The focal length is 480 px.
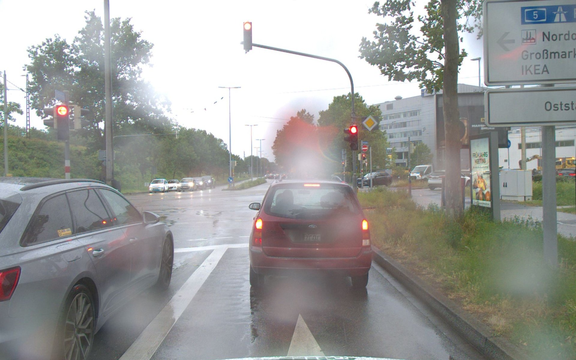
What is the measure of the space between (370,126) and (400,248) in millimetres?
8185

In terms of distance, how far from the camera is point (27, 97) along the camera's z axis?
62.5 m

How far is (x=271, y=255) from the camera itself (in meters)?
6.07

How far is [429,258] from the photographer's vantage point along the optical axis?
8.02 metres

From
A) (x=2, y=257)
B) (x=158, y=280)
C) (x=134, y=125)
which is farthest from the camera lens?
(x=134, y=125)

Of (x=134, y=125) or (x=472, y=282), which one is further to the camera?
(x=134, y=125)

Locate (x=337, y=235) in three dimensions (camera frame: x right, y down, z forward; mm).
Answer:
(569, 693, 6077)

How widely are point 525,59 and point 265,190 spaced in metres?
4.03

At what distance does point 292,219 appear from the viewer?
608 centimetres

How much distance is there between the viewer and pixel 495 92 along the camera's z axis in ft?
22.2

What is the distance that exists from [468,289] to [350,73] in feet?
36.1

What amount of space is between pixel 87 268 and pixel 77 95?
56.4 m

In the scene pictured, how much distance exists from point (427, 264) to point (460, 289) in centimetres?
67

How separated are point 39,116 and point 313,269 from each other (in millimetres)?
61602

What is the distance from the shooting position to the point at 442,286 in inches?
251

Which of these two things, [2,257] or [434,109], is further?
[434,109]

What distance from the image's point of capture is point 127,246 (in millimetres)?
4675

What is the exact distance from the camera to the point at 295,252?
6081 mm

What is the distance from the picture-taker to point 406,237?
30.9 feet

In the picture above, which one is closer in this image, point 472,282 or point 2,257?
point 2,257

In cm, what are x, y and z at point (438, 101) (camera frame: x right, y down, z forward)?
(213, -106, 710)

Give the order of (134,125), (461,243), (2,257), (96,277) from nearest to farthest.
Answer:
(2,257) → (96,277) → (461,243) → (134,125)

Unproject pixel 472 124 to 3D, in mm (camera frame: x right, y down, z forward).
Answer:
(2603, -727, 7007)
